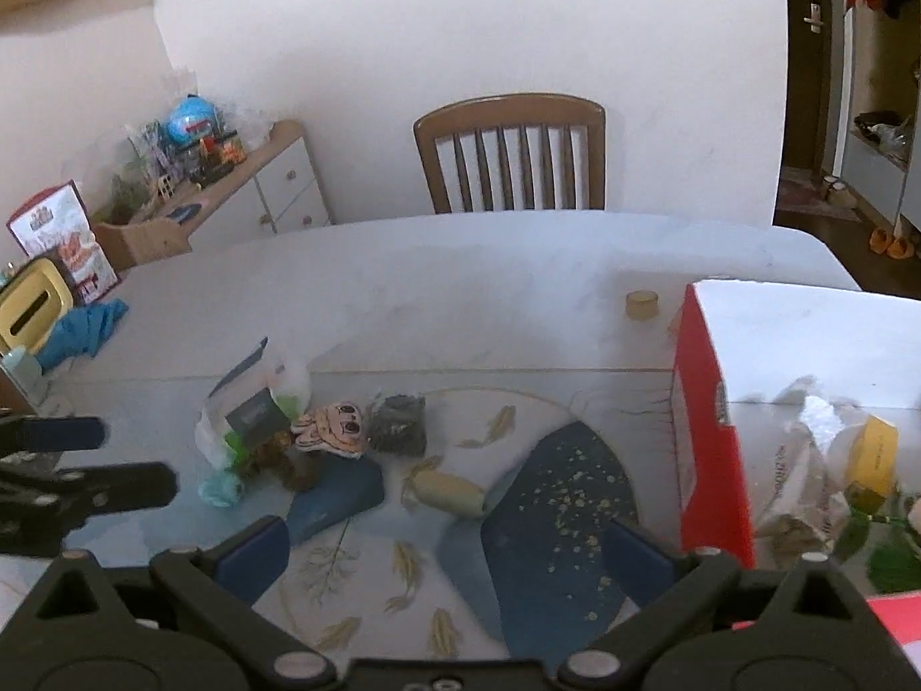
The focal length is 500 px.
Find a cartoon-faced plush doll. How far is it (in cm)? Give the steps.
Position in the image: (334, 428)
Edge pixels: (325, 406), (330, 453)
Apparent size = sqrt((330 - 325)**2 + (453 - 406)**2) = 47 px
Real size ~ 3.7 cm
Depth = focal length * real size / apparent size = 500 * 3.7 / 47 = 39.4 cm
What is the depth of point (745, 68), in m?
0.85
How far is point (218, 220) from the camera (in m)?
0.86
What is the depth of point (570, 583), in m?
0.28
